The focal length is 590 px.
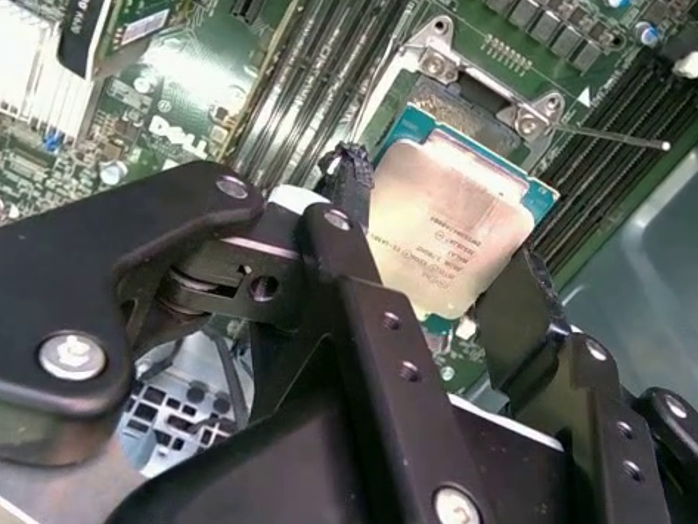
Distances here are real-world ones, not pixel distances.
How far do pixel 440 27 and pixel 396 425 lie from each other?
198 mm

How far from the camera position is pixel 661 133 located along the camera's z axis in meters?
0.24

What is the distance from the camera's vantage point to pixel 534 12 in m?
0.22

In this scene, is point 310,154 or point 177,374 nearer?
point 310,154

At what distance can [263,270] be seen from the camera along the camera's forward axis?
0.11m

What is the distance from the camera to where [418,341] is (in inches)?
3.41

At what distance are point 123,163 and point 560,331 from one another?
8.55 inches

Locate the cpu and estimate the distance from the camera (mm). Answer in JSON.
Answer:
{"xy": [459, 210], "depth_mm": 147}

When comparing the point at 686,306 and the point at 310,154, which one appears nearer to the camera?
the point at 686,306

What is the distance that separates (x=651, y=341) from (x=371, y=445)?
0.19 meters

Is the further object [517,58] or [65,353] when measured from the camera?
[517,58]

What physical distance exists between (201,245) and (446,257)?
7.4cm

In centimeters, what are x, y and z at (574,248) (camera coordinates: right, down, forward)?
(10.6, -0.6, 26.9)

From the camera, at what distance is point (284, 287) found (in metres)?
0.11

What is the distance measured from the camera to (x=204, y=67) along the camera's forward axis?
0.25 m

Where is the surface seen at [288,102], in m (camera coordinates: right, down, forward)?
(-0.025, -0.066, 0.247)

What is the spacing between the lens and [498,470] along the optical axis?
8.1 centimetres

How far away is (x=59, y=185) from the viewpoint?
0.922 ft
